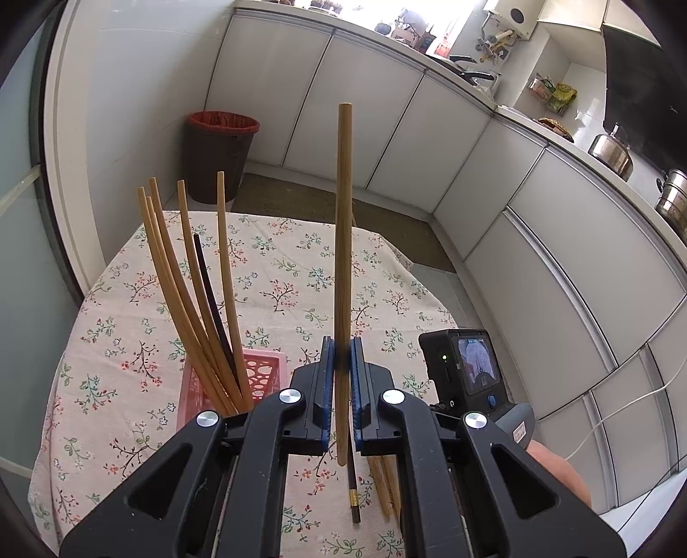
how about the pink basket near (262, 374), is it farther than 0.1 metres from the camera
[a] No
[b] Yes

[b] Yes

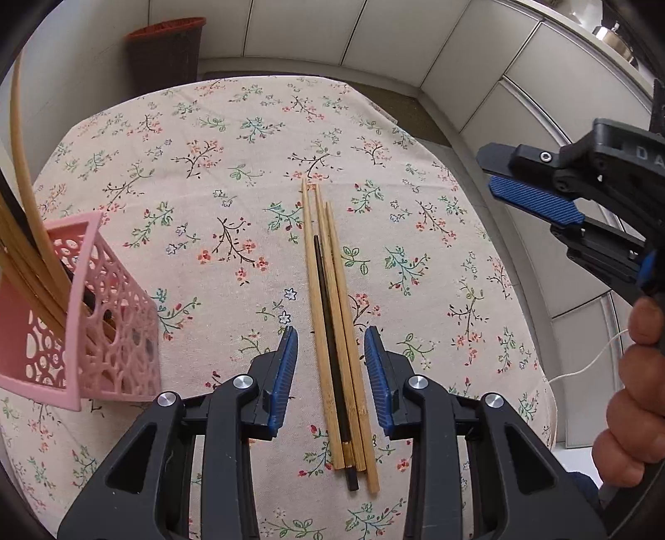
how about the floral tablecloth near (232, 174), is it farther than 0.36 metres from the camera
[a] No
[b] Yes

[a] No

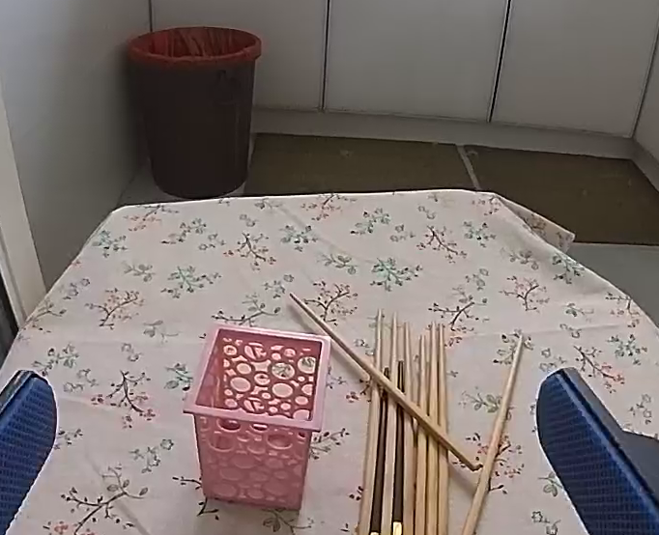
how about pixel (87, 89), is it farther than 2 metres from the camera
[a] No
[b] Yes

[a] No

